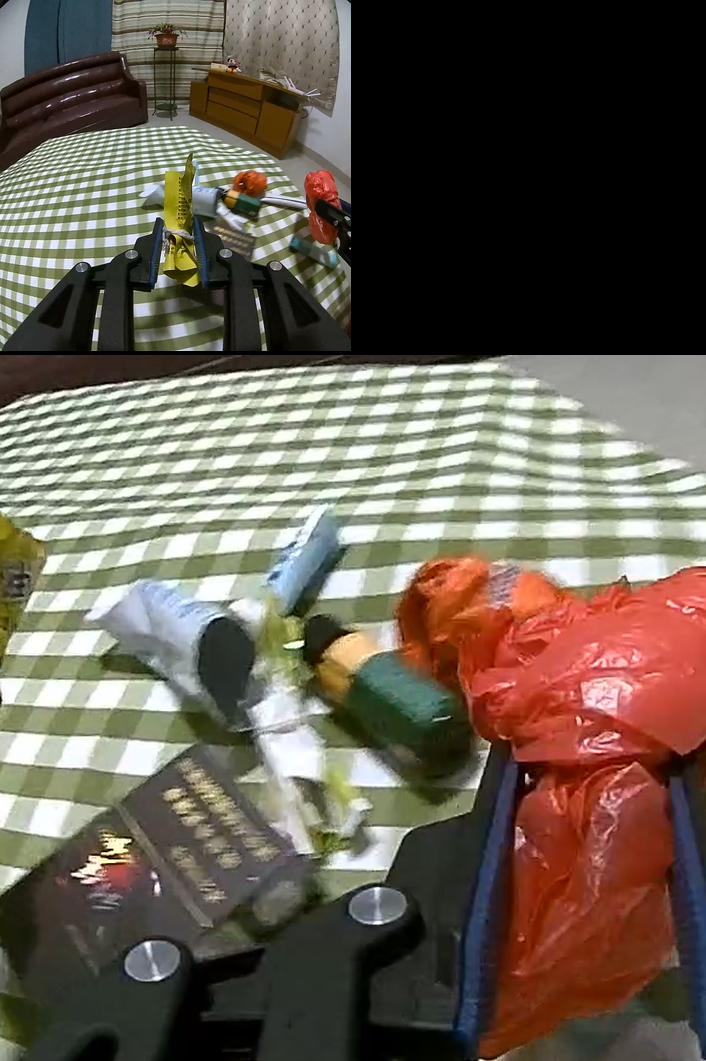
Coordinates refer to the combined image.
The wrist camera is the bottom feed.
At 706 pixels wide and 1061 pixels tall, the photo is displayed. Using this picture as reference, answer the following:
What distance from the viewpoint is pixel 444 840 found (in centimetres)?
9.4

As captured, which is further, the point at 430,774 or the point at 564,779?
the point at 430,774

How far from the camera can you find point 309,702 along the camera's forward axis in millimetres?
244

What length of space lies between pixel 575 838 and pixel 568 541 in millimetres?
193

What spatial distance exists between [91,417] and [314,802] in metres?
0.457

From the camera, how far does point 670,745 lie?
9.5 cm

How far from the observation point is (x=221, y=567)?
0.999 ft

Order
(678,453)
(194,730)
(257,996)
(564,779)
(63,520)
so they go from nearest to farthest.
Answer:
(257,996)
(564,779)
(194,730)
(63,520)
(678,453)

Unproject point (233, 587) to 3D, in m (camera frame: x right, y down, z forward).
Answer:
(-0.049, -0.046, 0.295)

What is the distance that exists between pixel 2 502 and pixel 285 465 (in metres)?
0.197

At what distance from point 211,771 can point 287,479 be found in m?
0.218

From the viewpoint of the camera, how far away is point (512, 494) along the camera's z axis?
30.6 cm

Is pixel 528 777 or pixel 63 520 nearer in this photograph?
pixel 528 777

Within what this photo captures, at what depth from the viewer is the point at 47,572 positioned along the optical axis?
348 millimetres

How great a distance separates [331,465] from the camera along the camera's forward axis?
0.383 meters

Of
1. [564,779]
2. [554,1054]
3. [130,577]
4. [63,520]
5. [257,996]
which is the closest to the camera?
[257,996]

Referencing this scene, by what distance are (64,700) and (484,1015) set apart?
9.52 inches

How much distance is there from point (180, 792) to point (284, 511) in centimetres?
16.9

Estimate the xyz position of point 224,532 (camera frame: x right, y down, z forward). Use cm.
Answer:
(-5.9, -7.3, 32.0)

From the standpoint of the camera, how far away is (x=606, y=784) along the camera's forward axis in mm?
94

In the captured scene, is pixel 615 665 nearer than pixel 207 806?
Yes

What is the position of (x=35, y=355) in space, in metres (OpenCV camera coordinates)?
(-0.823, -0.767, 1.550)

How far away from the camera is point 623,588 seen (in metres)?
0.116
